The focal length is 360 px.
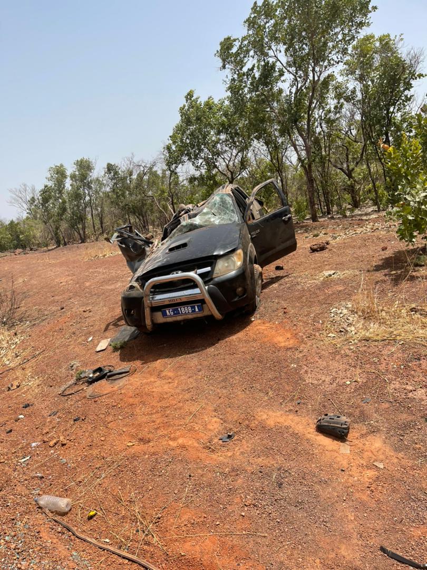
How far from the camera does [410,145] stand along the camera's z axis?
5781 millimetres

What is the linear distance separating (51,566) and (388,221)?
1250 cm

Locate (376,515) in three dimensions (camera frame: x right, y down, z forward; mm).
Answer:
(947, 1343, 2096)

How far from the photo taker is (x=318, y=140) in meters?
21.2

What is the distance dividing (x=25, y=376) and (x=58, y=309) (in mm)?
3774

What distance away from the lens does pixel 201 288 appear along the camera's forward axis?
14.4 feet

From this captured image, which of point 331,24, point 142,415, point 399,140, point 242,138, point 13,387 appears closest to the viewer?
point 142,415

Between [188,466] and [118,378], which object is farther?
[118,378]

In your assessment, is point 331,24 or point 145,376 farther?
point 331,24

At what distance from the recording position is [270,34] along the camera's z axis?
1459 cm

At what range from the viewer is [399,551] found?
1887mm

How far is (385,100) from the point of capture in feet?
53.6

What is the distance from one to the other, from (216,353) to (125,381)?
1.13 metres

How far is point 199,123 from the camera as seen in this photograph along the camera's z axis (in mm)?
18766

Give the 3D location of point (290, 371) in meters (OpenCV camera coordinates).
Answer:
(0.78, 0.88, 3.64)

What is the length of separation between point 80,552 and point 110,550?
0.60 ft

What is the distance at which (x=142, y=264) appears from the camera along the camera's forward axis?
545 centimetres

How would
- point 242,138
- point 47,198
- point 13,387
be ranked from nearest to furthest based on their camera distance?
point 13,387 < point 242,138 < point 47,198

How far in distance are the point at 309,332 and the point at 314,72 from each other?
1415 centimetres

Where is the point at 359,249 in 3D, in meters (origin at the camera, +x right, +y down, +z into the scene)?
(3.35, -0.81, 8.27)

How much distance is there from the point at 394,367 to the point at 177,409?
206 cm

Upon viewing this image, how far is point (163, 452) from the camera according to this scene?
2908mm

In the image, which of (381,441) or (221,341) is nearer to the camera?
(381,441)
